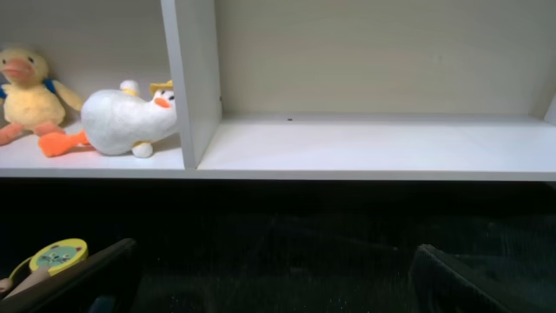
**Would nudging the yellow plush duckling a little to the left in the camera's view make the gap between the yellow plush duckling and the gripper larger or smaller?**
larger

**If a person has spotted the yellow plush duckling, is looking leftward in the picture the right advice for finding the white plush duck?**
no

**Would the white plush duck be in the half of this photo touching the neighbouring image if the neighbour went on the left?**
yes

